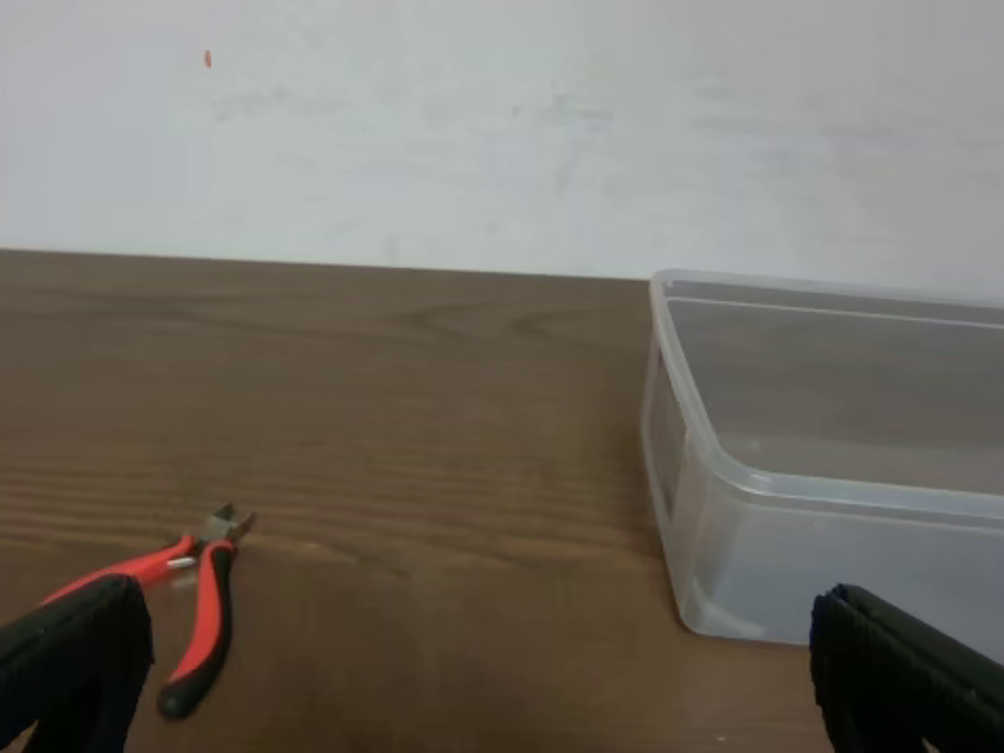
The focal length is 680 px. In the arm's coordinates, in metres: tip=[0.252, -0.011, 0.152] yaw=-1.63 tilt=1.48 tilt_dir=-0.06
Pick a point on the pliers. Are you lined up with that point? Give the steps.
Pliers: pixel (212, 546)
Where the gripper would land, going straight down: below the image
Offset right in the image ≈ -0.116 m
Offset up in the image ≈ 0.161 m
Image right, in the arm's axes = (cos(yaw), sin(yaw)) = (cos(-1.63), sin(-1.63)) = (-0.059, -0.998)
Image up, in the arm's axes = (-sin(yaw), cos(yaw)) = (0.998, -0.059)
Move = offset right * image right + offset up * image up = -0.116 * (-0.059, -0.998) + 0.161 * (0.998, -0.059) = (0.168, 0.106) m
Target = tip + move = (0.252, -0.011) + (0.168, 0.106) = (0.420, 0.095) m
Length of the move = sqrt(0.168^2 + 0.106^2) = 0.199 m
Lined up (within 0.02 m)? 0.199 >= 0.02, so no
